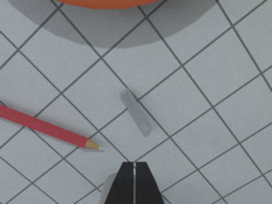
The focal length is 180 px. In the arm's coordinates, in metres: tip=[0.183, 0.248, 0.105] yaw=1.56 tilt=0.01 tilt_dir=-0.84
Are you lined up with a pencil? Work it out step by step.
Pencil: pixel (47, 128)
Going straight down, the gripper lands at: (135, 129)
Offset right in the picture ~ -0.066 m
Offset up in the picture ~ 0.004 m
Picture right, in the arm's axes = (cos(yaw), sin(yaw)) = (cos(1.56), sin(1.56)) = (0.011, 1.000)
Picture up, in the arm's axes = (-sin(yaw), cos(yaw)) = (-1.000, 0.011)
Move = offset right * picture right + offset up * picture up = -0.066 * (0.011, 1.000) + 0.004 * (-1.000, 0.011) = (-0.005, -0.066) m
Target = tip + move = (0.183, 0.248) + (-0.005, -0.066) = (0.178, 0.182) m
Length of the move = sqrt((-0.005)**2 + (-0.066)**2) = 0.066 m
Lined up (within 0.02 m)? 0.066 >= 0.02, so no
